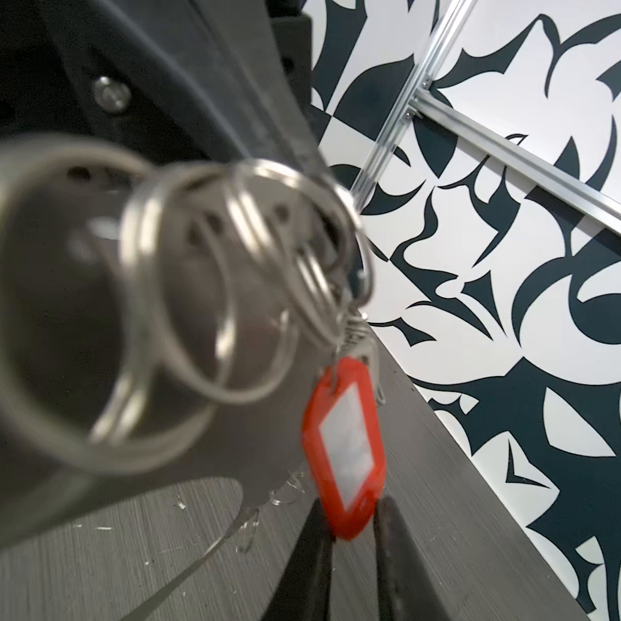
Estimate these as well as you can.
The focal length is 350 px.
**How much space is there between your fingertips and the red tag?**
15 mm

